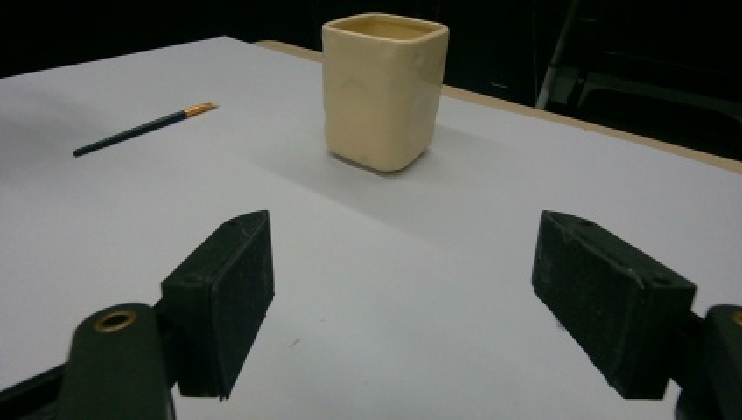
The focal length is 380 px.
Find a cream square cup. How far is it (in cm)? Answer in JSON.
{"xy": [385, 49], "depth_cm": 26.2}
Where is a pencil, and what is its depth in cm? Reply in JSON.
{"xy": [205, 107], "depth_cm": 41.8}
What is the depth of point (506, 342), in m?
0.201
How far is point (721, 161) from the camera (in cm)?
40.3
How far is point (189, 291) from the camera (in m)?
0.064
